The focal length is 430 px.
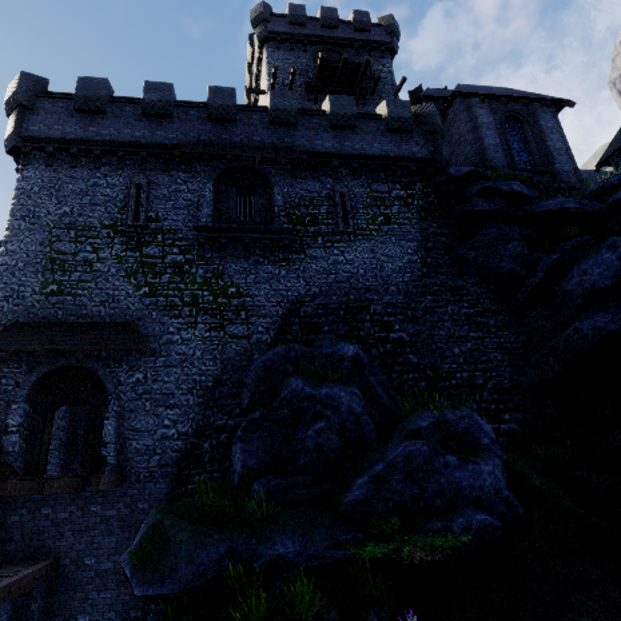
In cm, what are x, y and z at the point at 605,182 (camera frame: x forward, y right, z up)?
(1932, 1272, 561)

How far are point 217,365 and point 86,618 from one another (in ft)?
28.4

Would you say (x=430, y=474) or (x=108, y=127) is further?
(x=108, y=127)

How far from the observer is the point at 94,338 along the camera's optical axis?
15284 millimetres

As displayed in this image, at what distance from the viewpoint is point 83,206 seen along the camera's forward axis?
1756 cm

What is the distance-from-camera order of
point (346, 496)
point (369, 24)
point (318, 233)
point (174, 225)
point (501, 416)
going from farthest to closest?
point (369, 24) → point (318, 233) → point (174, 225) → point (501, 416) → point (346, 496)

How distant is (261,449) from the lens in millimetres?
12582

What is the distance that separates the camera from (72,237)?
669 inches

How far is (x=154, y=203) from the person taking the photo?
720 inches

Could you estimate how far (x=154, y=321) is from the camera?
16476 mm

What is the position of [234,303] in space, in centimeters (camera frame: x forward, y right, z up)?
(1739, -317, 31)

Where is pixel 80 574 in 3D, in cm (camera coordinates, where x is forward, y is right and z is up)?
(1313, -719, -822)

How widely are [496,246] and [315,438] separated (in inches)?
512

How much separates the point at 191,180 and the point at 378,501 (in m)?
15.2

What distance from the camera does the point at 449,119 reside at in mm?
25165

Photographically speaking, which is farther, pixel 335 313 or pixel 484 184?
pixel 484 184

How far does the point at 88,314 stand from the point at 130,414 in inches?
168

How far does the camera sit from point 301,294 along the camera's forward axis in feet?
59.5

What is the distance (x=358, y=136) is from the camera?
70.2ft

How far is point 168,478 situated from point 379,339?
9413 mm

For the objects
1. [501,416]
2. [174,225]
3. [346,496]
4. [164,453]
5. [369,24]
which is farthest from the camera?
[369,24]

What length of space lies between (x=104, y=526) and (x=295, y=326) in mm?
9552

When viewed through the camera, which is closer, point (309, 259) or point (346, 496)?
point (346, 496)
